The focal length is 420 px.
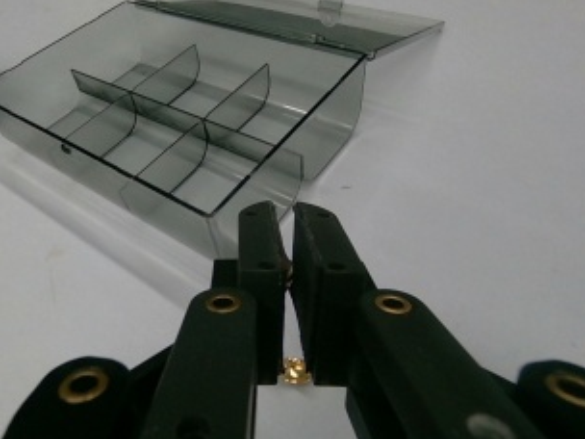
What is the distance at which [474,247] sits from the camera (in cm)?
18.9

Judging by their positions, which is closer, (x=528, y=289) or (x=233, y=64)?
(x=528, y=289)

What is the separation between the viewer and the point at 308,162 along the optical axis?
7.94 inches

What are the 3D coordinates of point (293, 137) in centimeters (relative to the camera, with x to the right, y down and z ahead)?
(0.0, -3.4, 17.6)

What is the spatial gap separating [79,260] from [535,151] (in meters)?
0.234

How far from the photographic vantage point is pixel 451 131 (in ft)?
0.778

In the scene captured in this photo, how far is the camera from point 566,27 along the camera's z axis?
296 mm

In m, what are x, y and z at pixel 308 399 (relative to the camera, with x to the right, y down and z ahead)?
(0.006, 0.065, 0.151)

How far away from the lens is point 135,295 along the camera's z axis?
0.593ft

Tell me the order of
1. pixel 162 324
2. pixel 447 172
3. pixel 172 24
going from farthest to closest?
1. pixel 172 24
2. pixel 447 172
3. pixel 162 324

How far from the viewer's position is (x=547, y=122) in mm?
237

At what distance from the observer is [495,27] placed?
0.303 m

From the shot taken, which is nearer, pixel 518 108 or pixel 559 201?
pixel 559 201

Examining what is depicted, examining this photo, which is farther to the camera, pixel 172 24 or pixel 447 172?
pixel 172 24

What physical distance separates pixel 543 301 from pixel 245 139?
14.5cm

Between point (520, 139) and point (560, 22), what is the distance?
131mm

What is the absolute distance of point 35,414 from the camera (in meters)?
0.048

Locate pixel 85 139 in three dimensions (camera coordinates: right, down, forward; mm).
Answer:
(-116, -45, 223)

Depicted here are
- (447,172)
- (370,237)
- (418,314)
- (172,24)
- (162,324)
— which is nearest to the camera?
(418,314)

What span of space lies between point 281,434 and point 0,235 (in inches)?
6.96

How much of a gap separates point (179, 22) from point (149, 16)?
0.028 meters

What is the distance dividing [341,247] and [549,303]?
12.8cm

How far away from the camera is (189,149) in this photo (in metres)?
0.215
